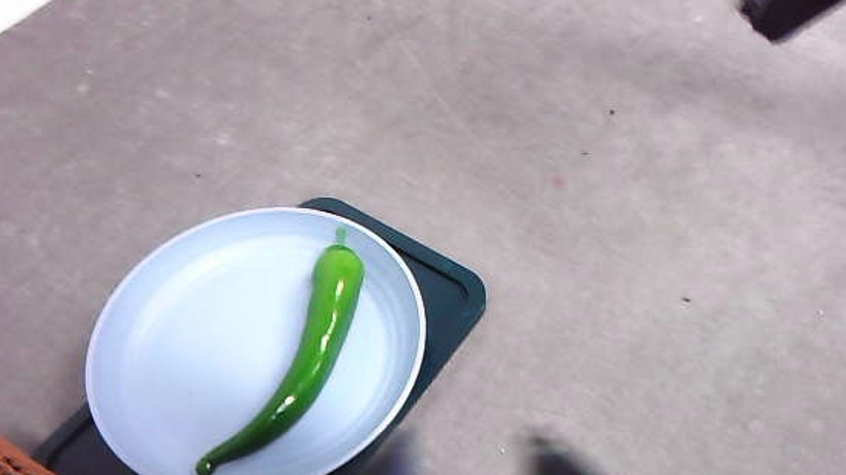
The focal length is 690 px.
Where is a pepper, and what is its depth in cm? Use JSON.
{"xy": [308, 356], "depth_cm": 42.8}
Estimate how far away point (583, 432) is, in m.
0.412
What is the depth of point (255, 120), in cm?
56.2
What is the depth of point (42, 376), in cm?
44.3
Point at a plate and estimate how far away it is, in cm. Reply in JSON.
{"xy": [167, 356], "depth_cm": 44.2}
